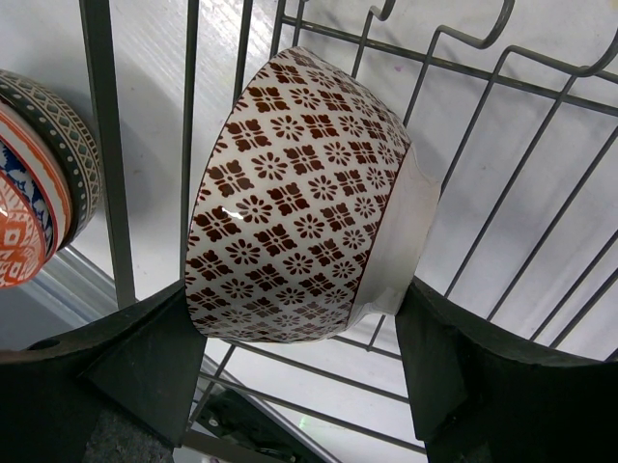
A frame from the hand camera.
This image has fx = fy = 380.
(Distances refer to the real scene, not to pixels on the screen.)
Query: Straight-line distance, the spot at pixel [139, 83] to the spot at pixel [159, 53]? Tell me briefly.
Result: Estimated: 24 mm.
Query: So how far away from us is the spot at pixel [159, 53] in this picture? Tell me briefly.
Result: Approximately 215 mm.
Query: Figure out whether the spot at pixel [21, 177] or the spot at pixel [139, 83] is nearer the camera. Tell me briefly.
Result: It looks like the spot at pixel [21, 177] is nearer.
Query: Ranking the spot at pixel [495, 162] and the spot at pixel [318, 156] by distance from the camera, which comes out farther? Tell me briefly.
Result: The spot at pixel [495, 162], by depth.
